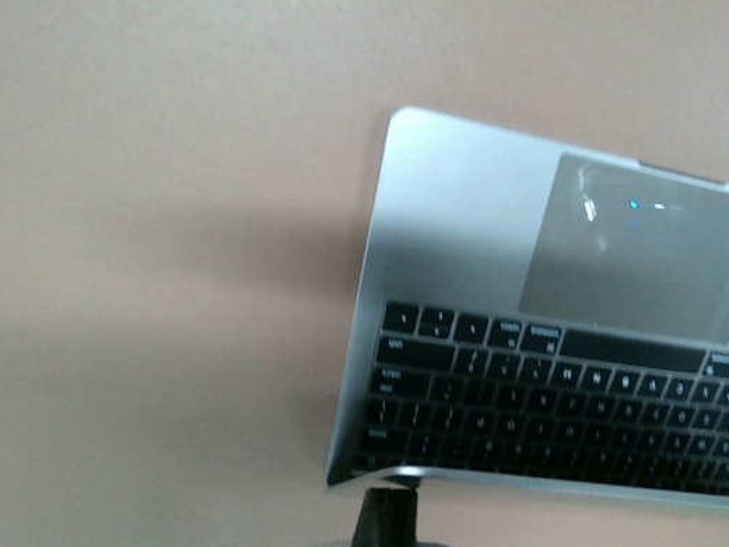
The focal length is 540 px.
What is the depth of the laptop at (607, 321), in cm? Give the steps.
Physical size: about 19.8 cm
Endpoints: (576, 490), (637, 161)
Size in pixels = sqrt((637 - 576)^2 + (490 - 161)^2) = 335 px
Distance from the camera = focal length * physical size / size in pixels = 540 * 19.8 / 335 = 31.9 cm
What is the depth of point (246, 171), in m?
0.246
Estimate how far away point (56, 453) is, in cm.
28.0
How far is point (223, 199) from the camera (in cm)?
24.9
